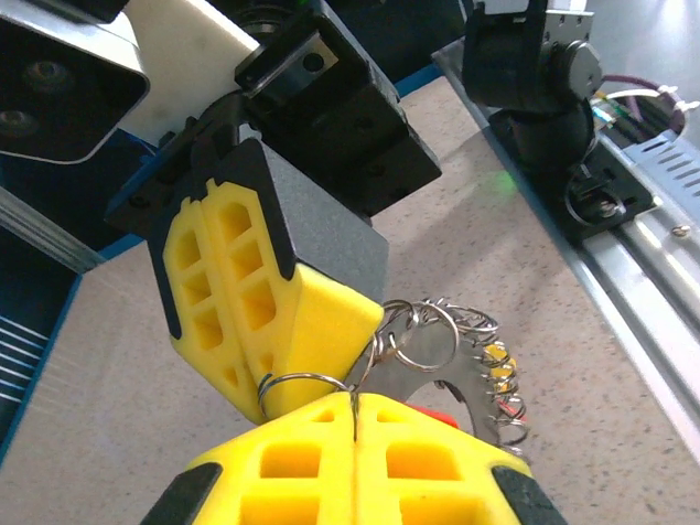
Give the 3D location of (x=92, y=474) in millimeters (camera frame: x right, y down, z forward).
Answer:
(-276, 227, 455)

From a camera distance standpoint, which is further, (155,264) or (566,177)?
(566,177)

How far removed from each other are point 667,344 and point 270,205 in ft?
0.937

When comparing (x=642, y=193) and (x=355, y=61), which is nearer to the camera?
(x=355, y=61)

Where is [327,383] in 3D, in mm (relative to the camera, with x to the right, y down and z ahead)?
(-6, 31, 109)

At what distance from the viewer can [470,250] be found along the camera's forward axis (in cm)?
39.0

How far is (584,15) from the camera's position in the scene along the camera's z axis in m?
0.297

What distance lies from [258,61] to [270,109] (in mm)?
14

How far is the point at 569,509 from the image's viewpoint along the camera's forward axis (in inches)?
9.68

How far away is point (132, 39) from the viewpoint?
0.101 metres

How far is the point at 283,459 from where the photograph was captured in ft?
0.234

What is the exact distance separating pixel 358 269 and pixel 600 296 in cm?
26.2

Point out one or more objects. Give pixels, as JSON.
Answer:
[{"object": "small wire ring", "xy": [298, 384]}]

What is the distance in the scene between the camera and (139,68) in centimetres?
10.0

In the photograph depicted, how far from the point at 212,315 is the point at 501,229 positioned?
1.068ft

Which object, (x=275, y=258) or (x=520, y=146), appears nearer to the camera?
(x=275, y=258)

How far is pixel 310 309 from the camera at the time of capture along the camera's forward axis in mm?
100

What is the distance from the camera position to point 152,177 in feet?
0.445
